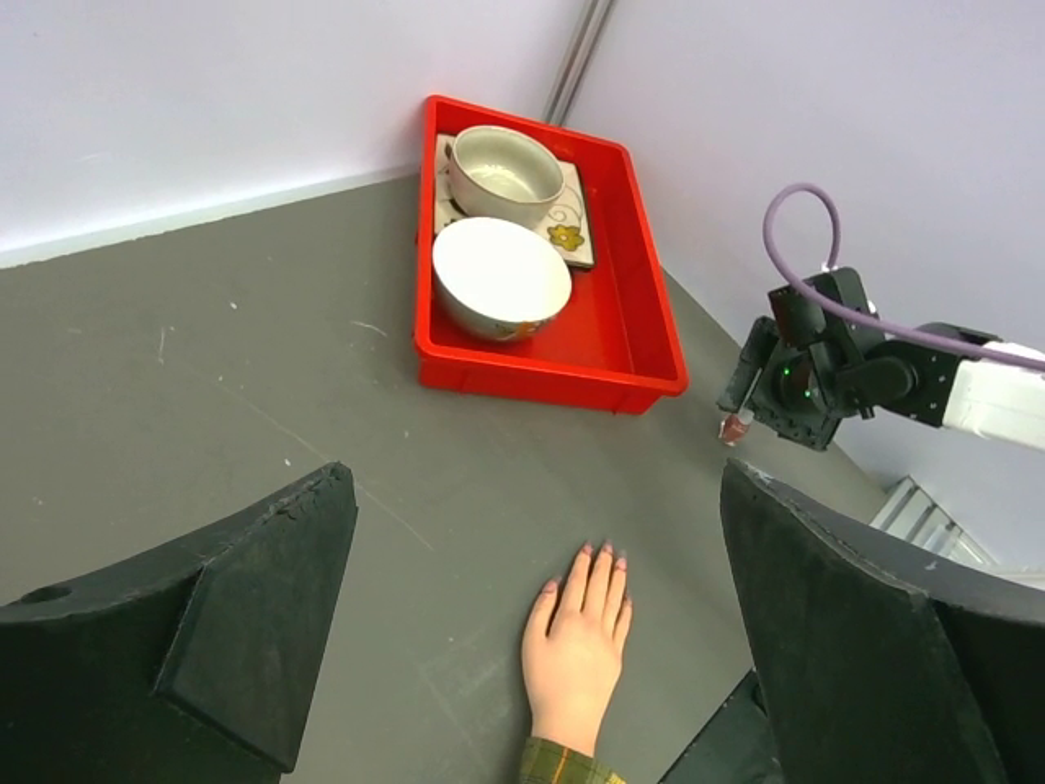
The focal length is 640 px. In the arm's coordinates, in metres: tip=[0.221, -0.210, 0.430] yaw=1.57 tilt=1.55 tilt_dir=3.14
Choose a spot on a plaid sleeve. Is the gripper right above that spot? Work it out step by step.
Plaid sleeve: at (542, 758)
Spot straight below the gripper: (355, 760)
Offset right in the image ≈ 0.125 m
Offset up in the image ≈ 0.002 m
Image right, in the arm's axes = (cos(yaw), sin(yaw)) = (cos(1.57), sin(1.57)) = (0.001, 1.000)
Image up, in the arm's axes = (-sin(yaw), cos(yaw)) = (-1.000, 0.001)
Move = offset right · image right + offset up · image up = 0.125 · (0.001, 1.000) + 0.002 · (-1.000, 0.001) = (-0.002, 0.125) m
Goal = tip + move = (0.221, -0.210) + (-0.002, 0.125) = (0.219, -0.085) m
Distance to move = √((-0.002)² + 0.125²) = 0.125 m
Lined up (within 0.02 m)? 0.125 ≥ 0.02, so no
